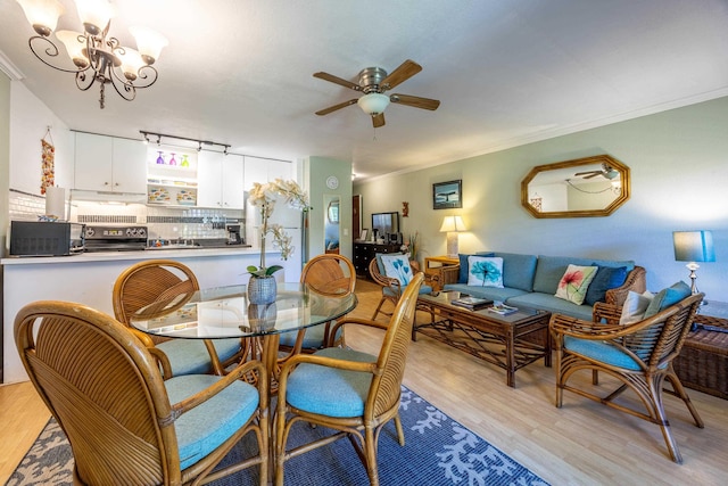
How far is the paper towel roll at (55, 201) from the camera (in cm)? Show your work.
Edges: (59, 187), (58, 219)
True size: about 29.8 cm
Size in pixels = sqrt((59 - 58)^2 + (219 - 187)^2) = 32 px
Focal length: about 290 px
Depth = focal length * true size / size in pixels = 290 * 29.8 / 32 = 270.1 cm
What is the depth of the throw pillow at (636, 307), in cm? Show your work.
Edges: (619, 323), (653, 294)
True size: about 28.5 cm
Size in pixels = sqrt((653 - 619)^2 + (323 - 294)^2) = 45 px
Depth = focal length * true size / size in pixels = 290 * 28.5 / 45 = 183.7 cm
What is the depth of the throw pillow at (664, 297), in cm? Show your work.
Edges: (643, 316), (691, 291)
True size: about 29.2 cm
Size in pixels = sqrt((691 - 643)^2 + (316 - 291)^2) = 54 px
Depth = focal length * true size / size in pixels = 290 * 29.2 / 54 = 156.8 cm
